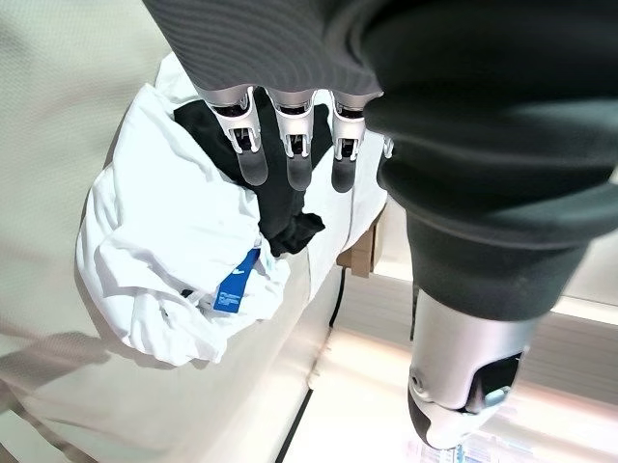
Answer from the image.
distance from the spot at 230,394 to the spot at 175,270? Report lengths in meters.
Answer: 0.357
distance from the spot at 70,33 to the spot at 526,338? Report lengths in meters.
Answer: 0.353
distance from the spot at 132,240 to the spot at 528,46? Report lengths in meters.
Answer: 0.359
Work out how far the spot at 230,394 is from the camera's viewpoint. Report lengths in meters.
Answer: 0.582
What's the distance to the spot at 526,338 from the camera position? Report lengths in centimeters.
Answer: 6.2
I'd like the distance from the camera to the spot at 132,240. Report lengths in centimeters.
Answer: 31.9
